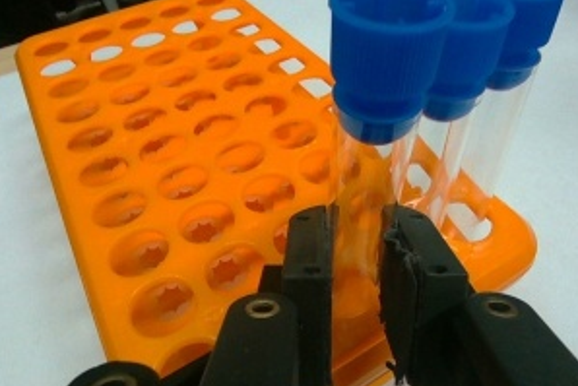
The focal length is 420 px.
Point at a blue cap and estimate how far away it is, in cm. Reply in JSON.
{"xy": [386, 28], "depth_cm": 4.9}
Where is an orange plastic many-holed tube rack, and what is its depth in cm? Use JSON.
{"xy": [177, 92], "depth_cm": 18.3}
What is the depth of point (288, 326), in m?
0.067
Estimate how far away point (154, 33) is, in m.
0.224
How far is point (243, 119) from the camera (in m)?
0.169
